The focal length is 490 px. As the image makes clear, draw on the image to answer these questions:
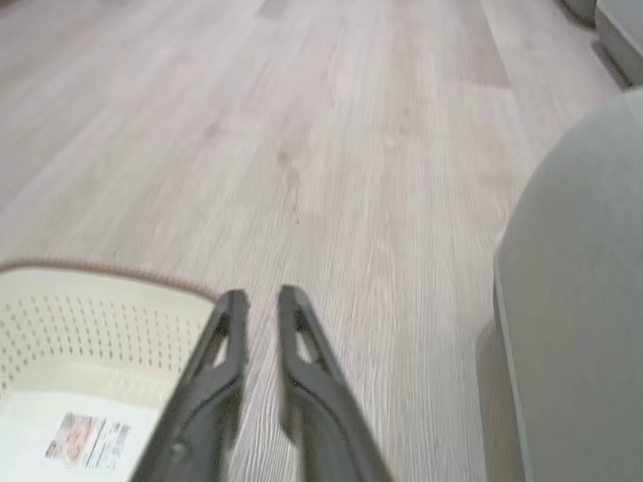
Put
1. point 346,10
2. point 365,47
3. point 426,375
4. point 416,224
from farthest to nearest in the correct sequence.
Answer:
point 346,10
point 365,47
point 416,224
point 426,375

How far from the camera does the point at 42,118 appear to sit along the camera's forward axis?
0.998m

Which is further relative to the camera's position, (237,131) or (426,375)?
(237,131)

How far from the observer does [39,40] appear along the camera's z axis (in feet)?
4.251

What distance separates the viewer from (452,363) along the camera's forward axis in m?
0.656

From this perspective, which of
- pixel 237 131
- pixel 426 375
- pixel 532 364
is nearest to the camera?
pixel 532 364

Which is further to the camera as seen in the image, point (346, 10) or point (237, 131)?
point (346, 10)

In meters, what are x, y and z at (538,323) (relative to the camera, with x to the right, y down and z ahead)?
(0.192, 0.074, 0.469)

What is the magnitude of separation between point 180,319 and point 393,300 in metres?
0.327

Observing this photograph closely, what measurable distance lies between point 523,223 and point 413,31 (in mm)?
1191

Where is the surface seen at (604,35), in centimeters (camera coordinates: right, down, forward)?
(80.7, -59.1, 148.9)

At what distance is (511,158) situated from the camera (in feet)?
3.427

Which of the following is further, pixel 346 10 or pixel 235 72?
pixel 346 10

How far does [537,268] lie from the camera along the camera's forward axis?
0.496 meters

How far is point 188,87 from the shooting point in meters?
1.160

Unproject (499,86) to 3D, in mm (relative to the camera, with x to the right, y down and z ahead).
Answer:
(445, -392, 1293)

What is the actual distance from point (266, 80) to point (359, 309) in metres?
0.743

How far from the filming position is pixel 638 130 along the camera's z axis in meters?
0.437

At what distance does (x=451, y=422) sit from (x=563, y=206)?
11.00 inches

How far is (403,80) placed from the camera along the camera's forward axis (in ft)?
4.205

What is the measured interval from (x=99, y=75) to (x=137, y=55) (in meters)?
0.151

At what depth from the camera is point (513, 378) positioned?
1.654 feet

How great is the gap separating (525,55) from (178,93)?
3.252ft
